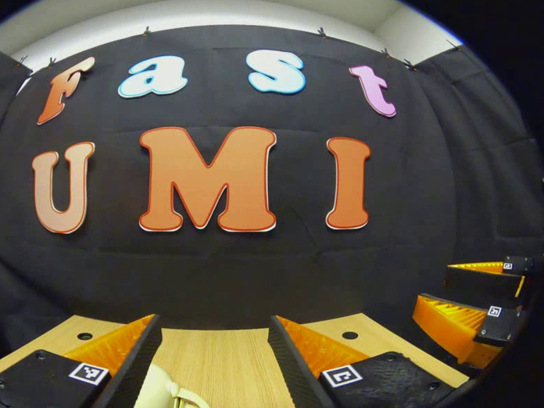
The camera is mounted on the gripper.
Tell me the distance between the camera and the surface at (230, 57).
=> The depth is 0.619 m.
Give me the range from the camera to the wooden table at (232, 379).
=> That's 0.385 m.
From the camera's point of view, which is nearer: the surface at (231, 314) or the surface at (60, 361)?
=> The nearer one is the surface at (60, 361).
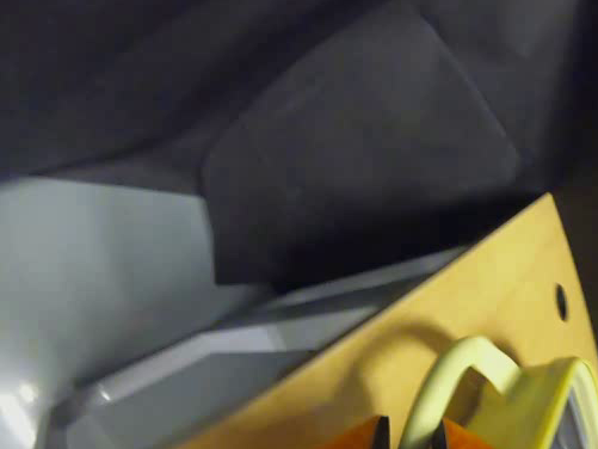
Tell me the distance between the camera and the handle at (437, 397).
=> The depth is 0.126 m.
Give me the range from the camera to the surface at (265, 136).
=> That's 0.696 m.
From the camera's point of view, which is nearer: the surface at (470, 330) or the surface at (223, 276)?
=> The nearer one is the surface at (470, 330).
